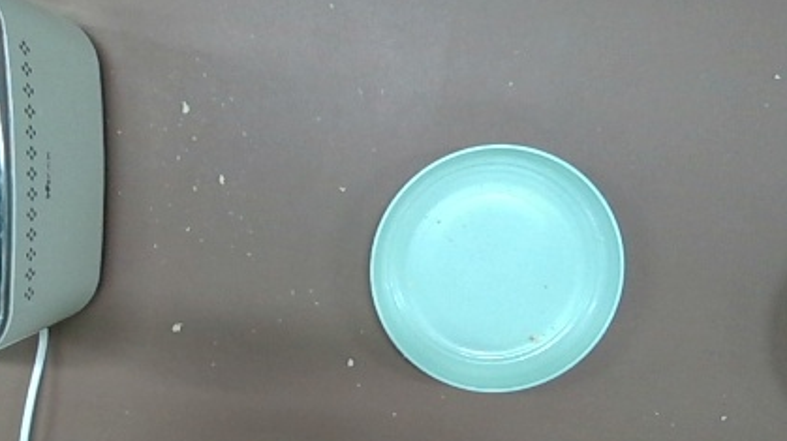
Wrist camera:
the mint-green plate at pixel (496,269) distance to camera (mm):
588
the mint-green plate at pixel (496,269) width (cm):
19.9
